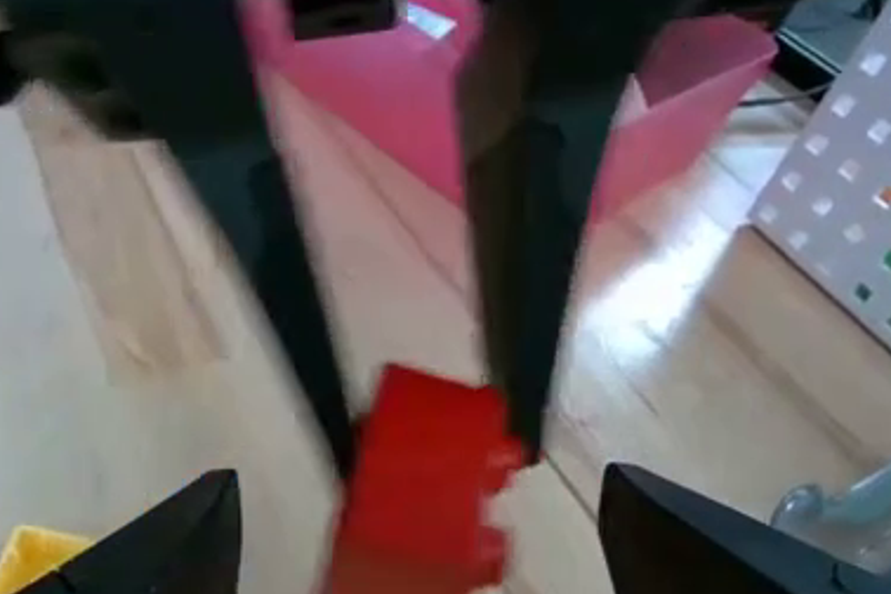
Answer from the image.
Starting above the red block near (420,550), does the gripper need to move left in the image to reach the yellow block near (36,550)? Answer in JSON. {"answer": "yes"}
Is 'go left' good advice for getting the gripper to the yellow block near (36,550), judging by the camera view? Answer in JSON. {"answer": "yes"}
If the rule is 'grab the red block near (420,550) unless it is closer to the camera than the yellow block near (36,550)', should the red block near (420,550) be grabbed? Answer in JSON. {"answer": "no"}
